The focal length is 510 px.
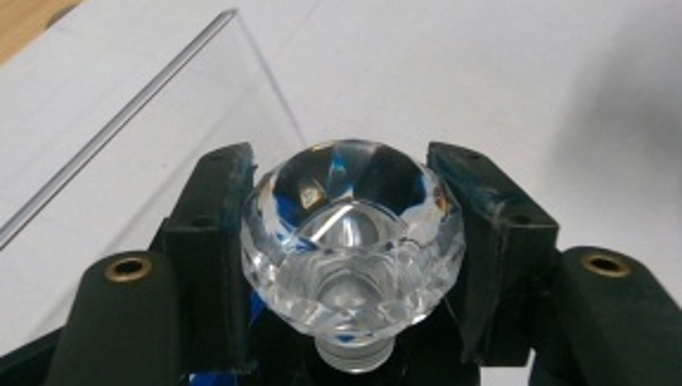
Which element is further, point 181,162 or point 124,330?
point 181,162

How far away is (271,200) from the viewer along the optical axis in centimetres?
9.6

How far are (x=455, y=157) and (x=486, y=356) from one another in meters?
0.041

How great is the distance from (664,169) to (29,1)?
0.423m

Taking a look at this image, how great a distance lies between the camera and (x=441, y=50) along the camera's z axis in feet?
1.032

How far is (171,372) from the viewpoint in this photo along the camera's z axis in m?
0.056

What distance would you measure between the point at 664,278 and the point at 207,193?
0.691 ft

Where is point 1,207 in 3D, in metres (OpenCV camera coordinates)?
(-0.168, 0.007, 0.242)

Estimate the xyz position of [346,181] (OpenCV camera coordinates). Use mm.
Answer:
(1, -2, 101)

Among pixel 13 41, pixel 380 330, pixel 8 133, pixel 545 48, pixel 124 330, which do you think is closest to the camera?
pixel 124 330

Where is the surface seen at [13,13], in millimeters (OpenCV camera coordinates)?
(-238, -131, 363)

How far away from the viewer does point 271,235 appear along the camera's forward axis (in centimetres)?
9.2

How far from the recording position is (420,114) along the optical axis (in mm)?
282

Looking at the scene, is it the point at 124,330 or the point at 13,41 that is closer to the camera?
the point at 124,330

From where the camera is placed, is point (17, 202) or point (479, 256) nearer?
point (479, 256)

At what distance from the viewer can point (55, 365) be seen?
5.6 centimetres

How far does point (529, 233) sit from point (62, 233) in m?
0.219

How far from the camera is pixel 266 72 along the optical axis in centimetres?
30.1

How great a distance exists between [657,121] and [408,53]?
0.452ft

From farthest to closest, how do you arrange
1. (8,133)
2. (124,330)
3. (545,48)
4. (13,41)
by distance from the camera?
(13,41) > (545,48) > (8,133) > (124,330)

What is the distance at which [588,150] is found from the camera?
267 millimetres

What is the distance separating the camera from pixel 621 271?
0.257 feet

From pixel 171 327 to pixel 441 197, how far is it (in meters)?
0.055
